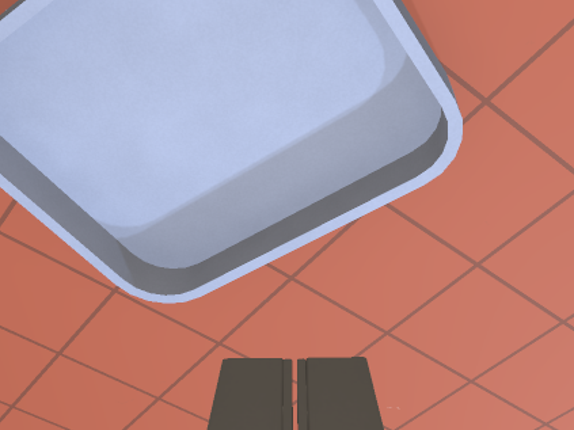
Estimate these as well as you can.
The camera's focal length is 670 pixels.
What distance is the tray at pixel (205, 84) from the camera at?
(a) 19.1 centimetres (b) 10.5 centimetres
(a) 19.1 centimetres
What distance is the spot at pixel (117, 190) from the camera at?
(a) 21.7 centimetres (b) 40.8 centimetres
(a) 21.7 centimetres
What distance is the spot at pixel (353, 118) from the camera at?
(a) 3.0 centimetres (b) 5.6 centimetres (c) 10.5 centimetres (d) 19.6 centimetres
(d) 19.6 centimetres
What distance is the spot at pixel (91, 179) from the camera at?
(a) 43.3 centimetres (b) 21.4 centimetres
(b) 21.4 centimetres
